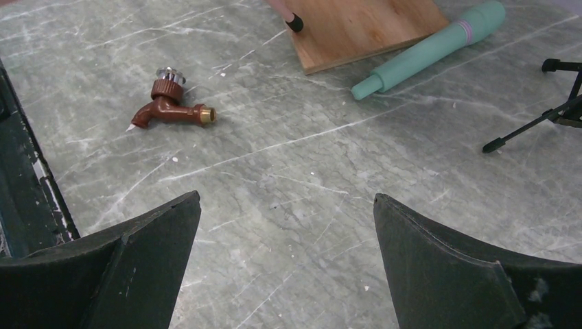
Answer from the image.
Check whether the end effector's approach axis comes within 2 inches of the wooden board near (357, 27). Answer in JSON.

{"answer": false}

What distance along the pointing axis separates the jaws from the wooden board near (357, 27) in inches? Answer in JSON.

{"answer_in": 13.7}

